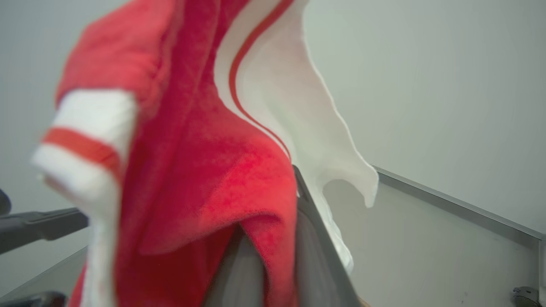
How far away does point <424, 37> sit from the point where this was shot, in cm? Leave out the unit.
48.4
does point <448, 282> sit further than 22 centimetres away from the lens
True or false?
true
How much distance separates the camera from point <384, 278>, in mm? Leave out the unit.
535
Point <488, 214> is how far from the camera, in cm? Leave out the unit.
55.3
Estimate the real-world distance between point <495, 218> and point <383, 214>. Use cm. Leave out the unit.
28.3
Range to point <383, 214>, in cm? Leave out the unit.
69.5
